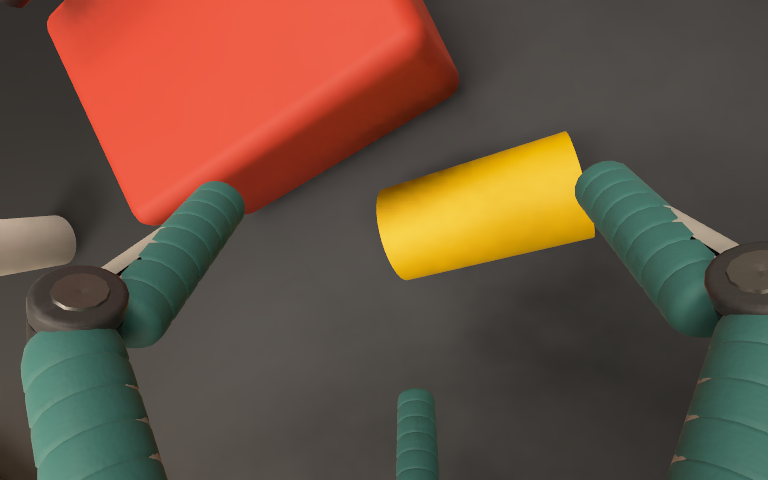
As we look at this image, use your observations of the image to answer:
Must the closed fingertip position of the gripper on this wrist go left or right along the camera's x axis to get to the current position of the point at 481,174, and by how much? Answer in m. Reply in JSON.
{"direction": "right", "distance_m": 0.031}

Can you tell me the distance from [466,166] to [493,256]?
39mm

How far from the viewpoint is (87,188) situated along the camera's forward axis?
0.952ft

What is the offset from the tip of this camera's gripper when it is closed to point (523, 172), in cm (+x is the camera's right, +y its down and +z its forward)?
(4.5, -3.6, 2.9)

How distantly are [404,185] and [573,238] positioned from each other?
0.072 m

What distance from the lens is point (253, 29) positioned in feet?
0.474

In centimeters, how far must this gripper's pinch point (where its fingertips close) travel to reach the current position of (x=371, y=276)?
10.2

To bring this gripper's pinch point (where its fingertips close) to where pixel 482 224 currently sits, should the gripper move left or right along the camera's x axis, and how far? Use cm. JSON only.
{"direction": "right", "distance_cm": 3.0}

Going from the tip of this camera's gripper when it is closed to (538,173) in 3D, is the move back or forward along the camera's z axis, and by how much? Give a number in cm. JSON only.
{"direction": "forward", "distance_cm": 2.7}

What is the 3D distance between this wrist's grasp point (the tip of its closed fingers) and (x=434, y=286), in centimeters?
9.2

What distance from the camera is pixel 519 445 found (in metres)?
0.215

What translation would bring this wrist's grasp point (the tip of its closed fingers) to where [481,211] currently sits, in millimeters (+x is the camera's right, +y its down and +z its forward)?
(30, -22, 34)

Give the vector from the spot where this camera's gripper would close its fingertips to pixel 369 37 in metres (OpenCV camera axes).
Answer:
(-0.012, -0.074, 0.002)

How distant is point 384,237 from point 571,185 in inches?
2.91

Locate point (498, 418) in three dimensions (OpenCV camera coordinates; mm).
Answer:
(59, 91, 217)

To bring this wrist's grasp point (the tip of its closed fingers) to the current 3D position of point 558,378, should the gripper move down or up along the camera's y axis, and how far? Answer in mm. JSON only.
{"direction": "down", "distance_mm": 56}

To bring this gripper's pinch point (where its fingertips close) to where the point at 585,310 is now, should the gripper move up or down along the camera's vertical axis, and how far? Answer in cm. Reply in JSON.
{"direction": "down", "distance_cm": 2.2}

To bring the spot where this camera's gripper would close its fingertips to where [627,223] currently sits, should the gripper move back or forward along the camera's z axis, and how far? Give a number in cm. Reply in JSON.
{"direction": "back", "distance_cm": 4.4}

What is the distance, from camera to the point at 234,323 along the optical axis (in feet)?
0.867

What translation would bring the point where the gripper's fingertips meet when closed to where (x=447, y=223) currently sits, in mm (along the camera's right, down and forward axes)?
(17, -18, 39)
